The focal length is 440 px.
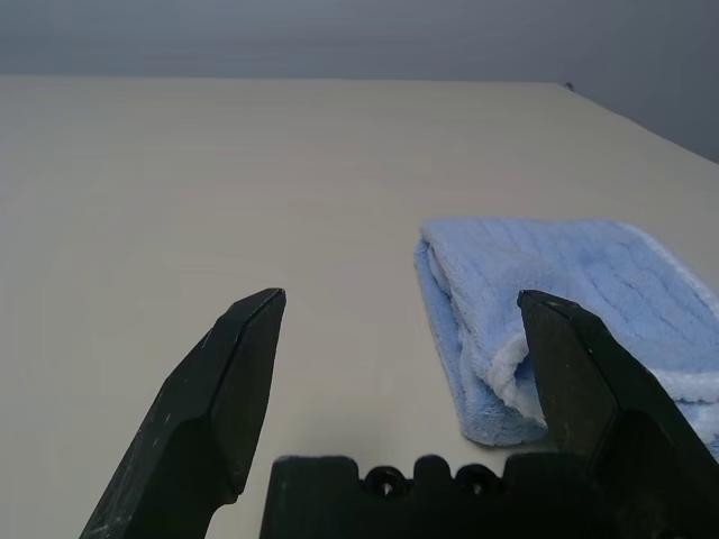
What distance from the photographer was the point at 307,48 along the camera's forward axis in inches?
25.72

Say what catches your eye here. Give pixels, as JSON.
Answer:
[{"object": "blue cloth", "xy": [607, 277]}]

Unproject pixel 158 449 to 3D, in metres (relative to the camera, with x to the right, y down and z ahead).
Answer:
(-0.031, 0.029, 0.070)

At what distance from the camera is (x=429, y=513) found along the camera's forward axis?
2.28 inches

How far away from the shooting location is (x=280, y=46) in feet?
2.134

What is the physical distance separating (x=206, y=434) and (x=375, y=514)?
35mm

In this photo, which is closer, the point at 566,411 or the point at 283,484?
the point at 283,484

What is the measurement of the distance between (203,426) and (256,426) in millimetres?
25

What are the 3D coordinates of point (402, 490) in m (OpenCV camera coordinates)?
(0.007, 0.032, 0.063)

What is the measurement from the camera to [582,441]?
0.085 metres

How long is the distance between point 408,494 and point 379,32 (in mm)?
697

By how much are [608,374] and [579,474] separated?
2.7cm

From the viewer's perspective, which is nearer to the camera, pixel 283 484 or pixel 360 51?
pixel 283 484

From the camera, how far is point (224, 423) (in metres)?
0.082

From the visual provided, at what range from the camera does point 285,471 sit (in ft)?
0.210

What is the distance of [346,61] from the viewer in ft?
2.173

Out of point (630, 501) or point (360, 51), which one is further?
point (360, 51)

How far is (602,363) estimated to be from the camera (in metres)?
0.084
